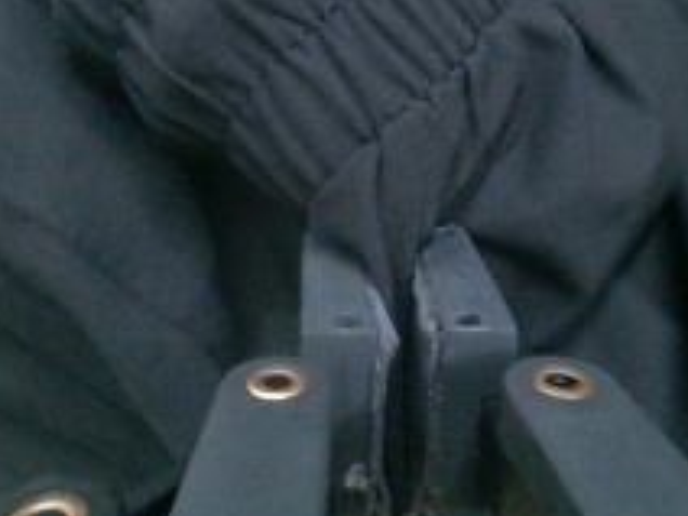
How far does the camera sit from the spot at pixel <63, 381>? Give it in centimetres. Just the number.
13.8
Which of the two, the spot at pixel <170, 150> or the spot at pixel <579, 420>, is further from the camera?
spot at pixel <170, 150>
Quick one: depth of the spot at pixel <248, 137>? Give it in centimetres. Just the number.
9.4
